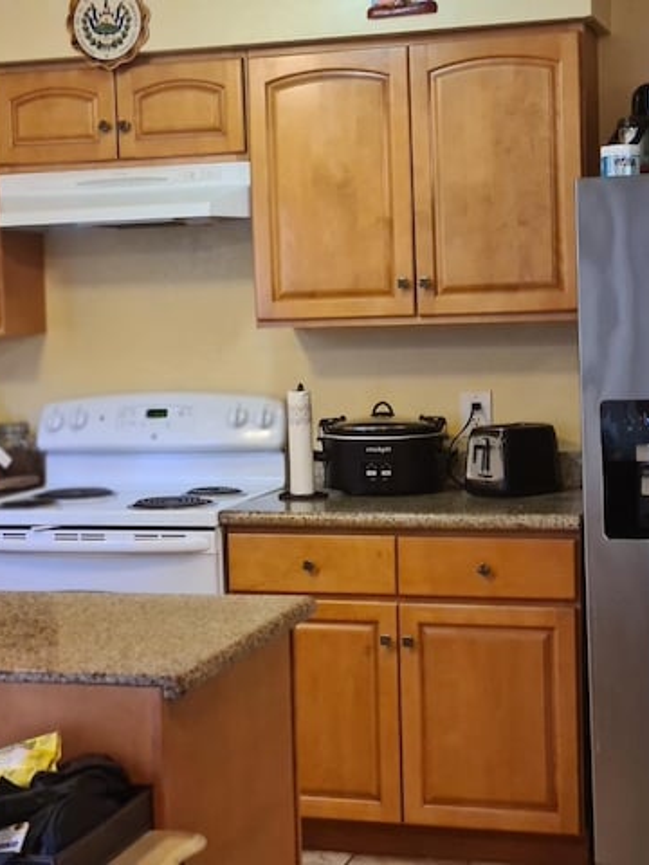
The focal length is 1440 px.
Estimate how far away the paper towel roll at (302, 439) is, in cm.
388.1
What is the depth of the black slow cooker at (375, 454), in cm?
380.5
